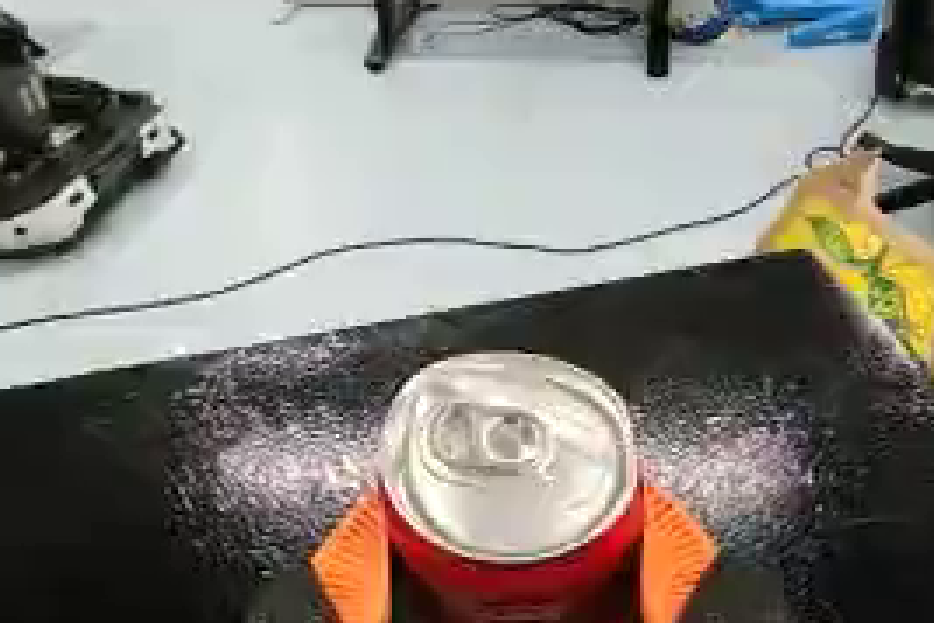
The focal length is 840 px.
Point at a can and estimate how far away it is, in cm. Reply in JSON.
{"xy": [512, 460], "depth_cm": 17.7}
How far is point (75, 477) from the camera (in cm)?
31.9
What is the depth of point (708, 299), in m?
0.394
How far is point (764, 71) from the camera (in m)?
2.545
